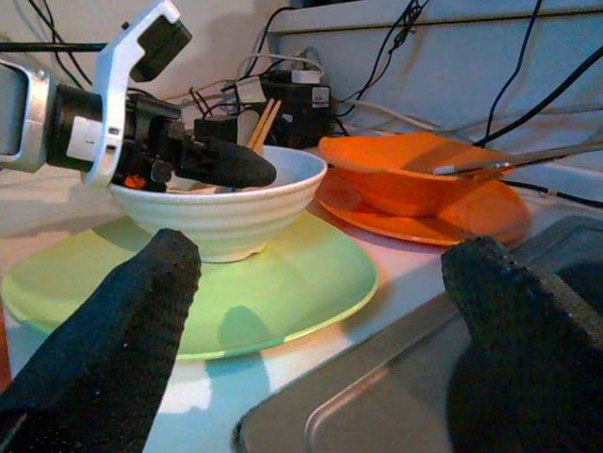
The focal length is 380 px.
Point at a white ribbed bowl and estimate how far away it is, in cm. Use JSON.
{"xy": [231, 226], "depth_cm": 22.7}
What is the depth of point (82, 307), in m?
0.07
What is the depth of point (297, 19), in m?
0.71
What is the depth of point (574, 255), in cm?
31.8
